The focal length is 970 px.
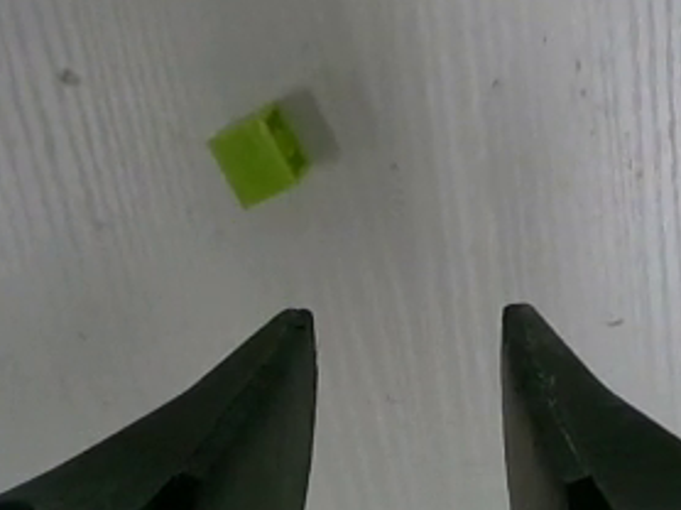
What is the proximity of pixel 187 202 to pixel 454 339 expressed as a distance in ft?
0.22

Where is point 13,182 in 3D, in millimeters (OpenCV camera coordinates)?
(-71, -16, 220)

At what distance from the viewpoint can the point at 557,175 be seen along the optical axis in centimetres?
20.5

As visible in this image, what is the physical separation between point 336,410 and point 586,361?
59mm

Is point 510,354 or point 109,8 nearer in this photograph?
point 510,354

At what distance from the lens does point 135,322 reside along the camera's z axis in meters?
0.23

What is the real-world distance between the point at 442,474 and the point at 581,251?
2.51 inches

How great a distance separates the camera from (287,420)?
0.12m

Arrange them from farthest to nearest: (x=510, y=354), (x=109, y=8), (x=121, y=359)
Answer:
(x=121, y=359), (x=109, y=8), (x=510, y=354)

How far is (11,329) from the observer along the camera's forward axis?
9.12 inches

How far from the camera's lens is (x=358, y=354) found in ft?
0.73

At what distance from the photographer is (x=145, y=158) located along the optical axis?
214 millimetres

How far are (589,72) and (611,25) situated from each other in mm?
11

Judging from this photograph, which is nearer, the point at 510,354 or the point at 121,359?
the point at 510,354

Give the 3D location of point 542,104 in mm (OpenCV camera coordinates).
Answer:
(43, -32, 200)

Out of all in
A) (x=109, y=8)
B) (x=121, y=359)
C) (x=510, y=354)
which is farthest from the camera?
(x=121, y=359)

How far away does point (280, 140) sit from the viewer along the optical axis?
19.9 centimetres

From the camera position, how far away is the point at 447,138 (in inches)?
8.07

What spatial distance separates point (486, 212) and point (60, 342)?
0.10 m

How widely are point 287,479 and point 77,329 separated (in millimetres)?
118

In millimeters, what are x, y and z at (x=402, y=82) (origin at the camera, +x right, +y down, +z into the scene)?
(13, -36, 202)

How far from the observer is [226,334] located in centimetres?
22.6
